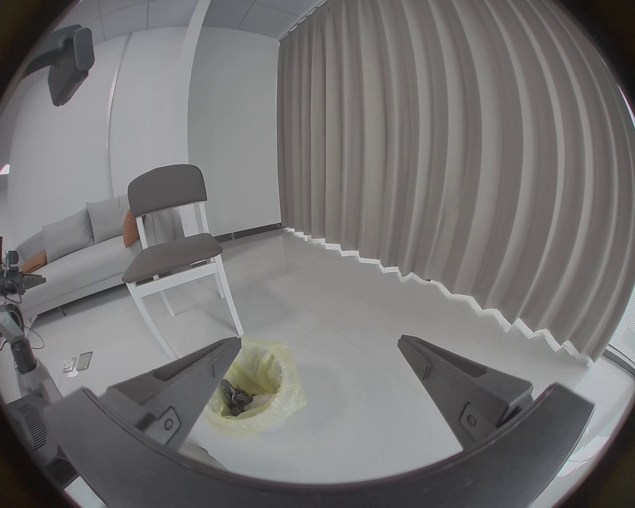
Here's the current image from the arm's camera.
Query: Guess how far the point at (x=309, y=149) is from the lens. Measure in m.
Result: The camera is 1.641 meters from the point at (x=309, y=149).
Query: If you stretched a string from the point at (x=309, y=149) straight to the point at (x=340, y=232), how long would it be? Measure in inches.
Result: Around 37.3 inches, point to point.
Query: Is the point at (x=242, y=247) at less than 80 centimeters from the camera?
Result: Nope
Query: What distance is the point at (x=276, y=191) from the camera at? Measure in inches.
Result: Around 88.5 inches.
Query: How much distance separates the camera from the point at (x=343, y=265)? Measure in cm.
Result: Its depth is about 139.5 centimeters.
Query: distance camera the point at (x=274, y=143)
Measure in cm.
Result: Depth: 200.8 centimeters.
